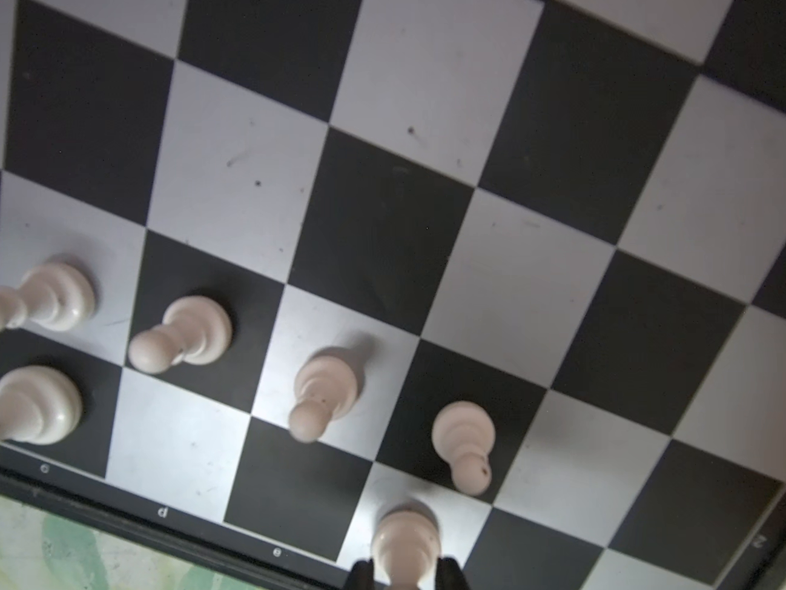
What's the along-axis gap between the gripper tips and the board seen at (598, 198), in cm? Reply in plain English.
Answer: In the gripper's forward direction, the gap from the tips to the board seen at (598, 198) measures 3.5 centimeters.
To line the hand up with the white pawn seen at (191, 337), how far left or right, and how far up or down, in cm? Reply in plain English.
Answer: The planar move that aligns the end effector with the white pawn seen at (191, 337) is 4.7 centimeters left and 4.8 centimeters up.
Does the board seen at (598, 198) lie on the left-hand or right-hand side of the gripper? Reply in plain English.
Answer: Relative to the gripper, the board seen at (598, 198) is on the right.
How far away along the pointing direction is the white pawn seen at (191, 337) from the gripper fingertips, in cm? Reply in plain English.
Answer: The axial distance from the jaws to the white pawn seen at (191, 337) is 2.3 centimeters.
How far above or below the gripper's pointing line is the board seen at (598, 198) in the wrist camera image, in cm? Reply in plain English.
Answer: Viewed through the wrist-mounted camera, the board seen at (598, 198) is displaced vertically from the gripper's boresight by 7.5 centimeters up.
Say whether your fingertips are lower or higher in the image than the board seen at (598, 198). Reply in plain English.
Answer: In the image, the fingertips appear lower than the board seen at (598, 198).
